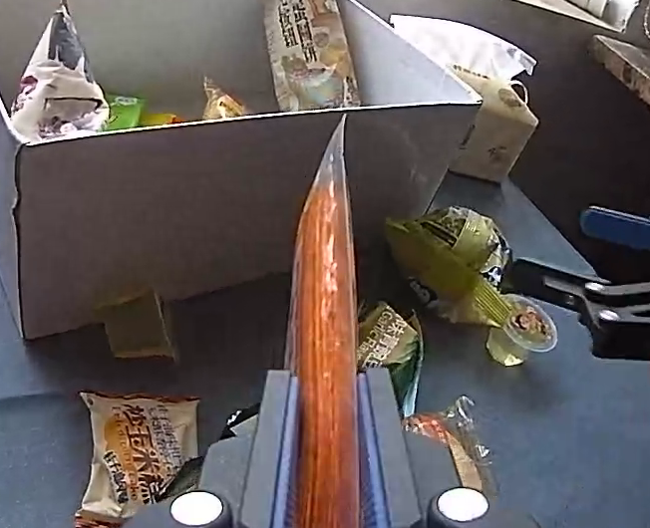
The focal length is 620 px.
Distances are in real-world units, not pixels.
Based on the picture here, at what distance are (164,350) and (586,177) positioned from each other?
931mm

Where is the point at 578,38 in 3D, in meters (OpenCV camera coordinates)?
(0.345, -0.303, 0.742)

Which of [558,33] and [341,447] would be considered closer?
[341,447]

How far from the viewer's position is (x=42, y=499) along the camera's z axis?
0.757 ft

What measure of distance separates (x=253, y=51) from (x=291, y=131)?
0.221 metres

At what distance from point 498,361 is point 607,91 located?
66.3 cm

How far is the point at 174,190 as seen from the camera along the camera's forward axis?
0.273 metres

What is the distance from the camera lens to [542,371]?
1.289 ft

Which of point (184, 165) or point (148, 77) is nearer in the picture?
point (184, 165)

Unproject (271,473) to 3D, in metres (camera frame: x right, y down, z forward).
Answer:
(-0.008, 0.030, 0.084)

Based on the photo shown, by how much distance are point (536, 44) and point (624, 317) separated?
57.6 cm

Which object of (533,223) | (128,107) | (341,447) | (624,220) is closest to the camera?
(341,447)

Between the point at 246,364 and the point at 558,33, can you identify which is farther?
the point at 558,33

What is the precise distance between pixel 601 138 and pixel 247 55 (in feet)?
2.331

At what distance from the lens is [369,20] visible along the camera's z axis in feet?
1.438

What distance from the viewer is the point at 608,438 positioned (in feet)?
1.197

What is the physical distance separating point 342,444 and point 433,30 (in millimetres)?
448

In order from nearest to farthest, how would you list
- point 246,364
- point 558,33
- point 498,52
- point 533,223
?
point 246,364
point 498,52
point 533,223
point 558,33

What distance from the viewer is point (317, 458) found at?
10.3 cm

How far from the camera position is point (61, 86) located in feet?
0.995

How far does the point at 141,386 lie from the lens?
0.290 meters

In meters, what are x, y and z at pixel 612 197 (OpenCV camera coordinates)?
(0.577, -0.127, 1.130)

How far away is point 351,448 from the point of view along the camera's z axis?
0.336 ft
